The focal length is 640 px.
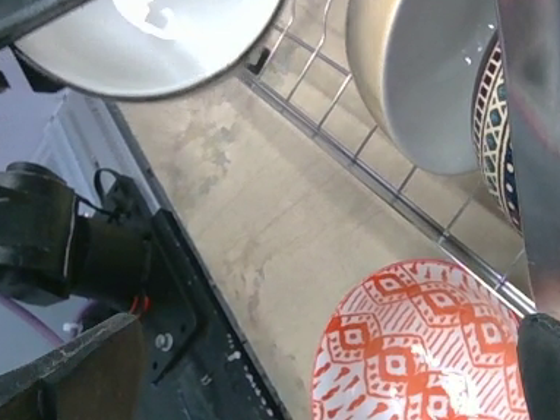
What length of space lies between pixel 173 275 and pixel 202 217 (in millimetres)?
52

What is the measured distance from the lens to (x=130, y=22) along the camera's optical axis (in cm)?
24.6

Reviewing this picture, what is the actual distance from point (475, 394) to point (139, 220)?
1.133 ft

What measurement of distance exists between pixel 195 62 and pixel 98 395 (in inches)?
5.61

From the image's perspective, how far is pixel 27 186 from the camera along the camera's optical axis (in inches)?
17.59

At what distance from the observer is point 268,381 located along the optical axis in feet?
1.367

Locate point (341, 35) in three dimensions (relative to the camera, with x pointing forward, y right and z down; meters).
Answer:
(0.453, 0.044, -0.121)

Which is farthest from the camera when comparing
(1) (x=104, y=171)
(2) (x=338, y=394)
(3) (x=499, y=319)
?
(1) (x=104, y=171)

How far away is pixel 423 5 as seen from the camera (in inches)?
8.70

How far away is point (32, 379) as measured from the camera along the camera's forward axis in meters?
0.102

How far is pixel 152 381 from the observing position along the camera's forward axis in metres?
0.487

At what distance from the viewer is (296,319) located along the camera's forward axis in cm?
41.1

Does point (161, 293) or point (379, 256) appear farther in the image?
point (161, 293)

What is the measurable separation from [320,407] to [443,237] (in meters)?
0.114

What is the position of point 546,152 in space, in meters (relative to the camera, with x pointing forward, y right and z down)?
(0.103, 0.044, -0.010)

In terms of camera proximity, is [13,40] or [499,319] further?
[499,319]

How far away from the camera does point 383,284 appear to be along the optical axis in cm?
30.6

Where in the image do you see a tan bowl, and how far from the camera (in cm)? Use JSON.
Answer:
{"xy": [423, 31], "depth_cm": 22.6}
